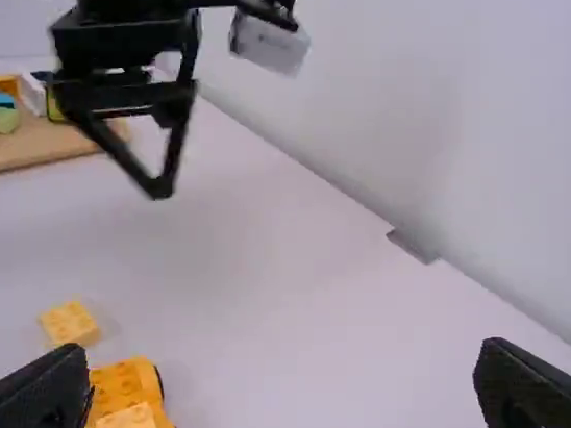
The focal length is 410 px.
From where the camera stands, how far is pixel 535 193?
43.3 centimetres

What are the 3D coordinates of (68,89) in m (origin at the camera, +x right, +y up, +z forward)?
(-0.101, 0.058, 0.187)

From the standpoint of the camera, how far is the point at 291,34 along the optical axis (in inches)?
9.24

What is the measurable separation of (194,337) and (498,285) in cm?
36.3

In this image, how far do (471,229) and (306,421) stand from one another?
311 millimetres

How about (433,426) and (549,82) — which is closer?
(433,426)

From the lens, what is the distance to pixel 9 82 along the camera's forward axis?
60.0 centimetres

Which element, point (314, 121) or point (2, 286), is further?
point (314, 121)

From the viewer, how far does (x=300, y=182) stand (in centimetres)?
58.5

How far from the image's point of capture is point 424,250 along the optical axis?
1.689ft

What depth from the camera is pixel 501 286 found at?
1.601 ft

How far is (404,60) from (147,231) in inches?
14.19

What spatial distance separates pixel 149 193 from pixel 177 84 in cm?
7.3

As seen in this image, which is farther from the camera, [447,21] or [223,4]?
[447,21]

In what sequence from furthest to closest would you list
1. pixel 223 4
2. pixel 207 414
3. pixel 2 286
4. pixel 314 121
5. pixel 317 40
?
pixel 314 121, pixel 317 40, pixel 2 286, pixel 207 414, pixel 223 4

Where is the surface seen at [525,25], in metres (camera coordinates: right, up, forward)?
(0.232, 0.183, 0.394)

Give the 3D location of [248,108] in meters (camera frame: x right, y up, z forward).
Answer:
(-0.065, 0.184, 0.714)

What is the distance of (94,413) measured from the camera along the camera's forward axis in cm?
26.0

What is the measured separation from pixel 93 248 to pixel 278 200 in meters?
0.233

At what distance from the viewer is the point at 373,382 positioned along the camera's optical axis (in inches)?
13.65

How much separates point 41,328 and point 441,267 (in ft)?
1.382

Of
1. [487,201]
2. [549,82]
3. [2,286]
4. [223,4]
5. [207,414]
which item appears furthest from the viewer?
[487,201]

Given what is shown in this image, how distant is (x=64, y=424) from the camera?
8.4 cm
